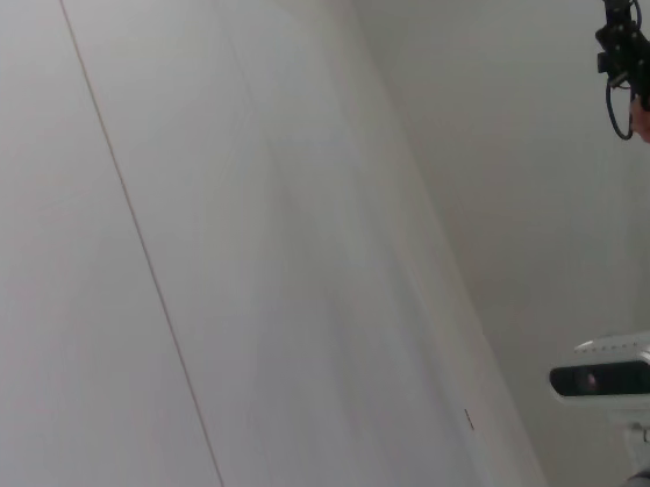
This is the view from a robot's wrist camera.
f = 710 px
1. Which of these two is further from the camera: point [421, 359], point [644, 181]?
Between point [421, 359] and point [644, 181], the object deeper in the scene is point [644, 181].
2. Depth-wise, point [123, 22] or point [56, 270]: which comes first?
Point [123, 22] and point [56, 270] differ in depth, and the closer of them is point [56, 270].
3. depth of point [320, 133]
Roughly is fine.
The depth of point [320, 133] is 122 cm.
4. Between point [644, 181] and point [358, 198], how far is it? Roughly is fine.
A straight line from point [358, 198] to point [644, 181] would be 67 cm long.
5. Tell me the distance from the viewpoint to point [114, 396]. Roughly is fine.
The distance between the lens and point [114, 396] is 57 cm.
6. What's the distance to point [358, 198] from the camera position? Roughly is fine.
From where the picture was taken, point [358, 198] is about 125 cm away.
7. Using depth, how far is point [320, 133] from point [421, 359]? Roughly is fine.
Going straight from point [320, 133] to point [421, 359] covers 42 cm.
